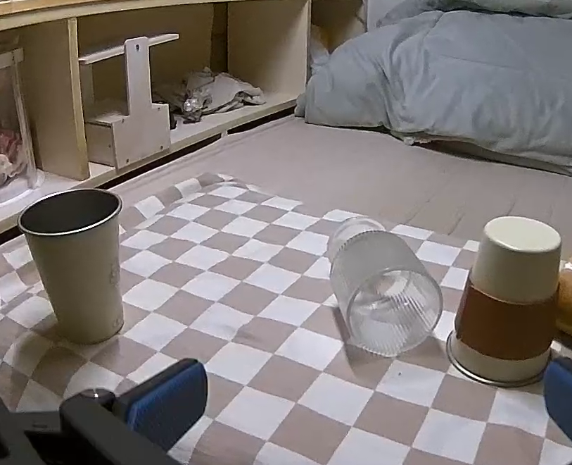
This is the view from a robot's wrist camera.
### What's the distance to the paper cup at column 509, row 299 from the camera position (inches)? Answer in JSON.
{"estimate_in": 12.6}

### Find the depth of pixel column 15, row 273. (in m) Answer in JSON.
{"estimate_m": 0.535}

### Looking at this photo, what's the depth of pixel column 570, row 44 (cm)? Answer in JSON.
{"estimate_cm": 100.3}

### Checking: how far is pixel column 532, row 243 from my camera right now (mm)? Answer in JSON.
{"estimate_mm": 315}

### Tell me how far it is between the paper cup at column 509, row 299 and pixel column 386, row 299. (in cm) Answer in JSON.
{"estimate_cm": 10.2}

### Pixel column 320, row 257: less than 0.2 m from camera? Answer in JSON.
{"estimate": false}

